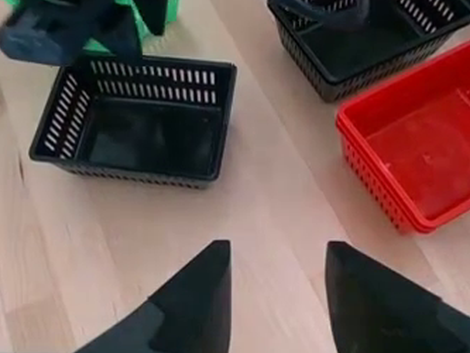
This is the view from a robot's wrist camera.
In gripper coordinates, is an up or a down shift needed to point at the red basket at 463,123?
down
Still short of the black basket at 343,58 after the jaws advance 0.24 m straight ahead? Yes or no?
yes
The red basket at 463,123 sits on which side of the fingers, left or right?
right
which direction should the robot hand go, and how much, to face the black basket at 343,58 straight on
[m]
0.101 m right and 0.013 m up
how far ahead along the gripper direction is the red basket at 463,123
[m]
0.309 m
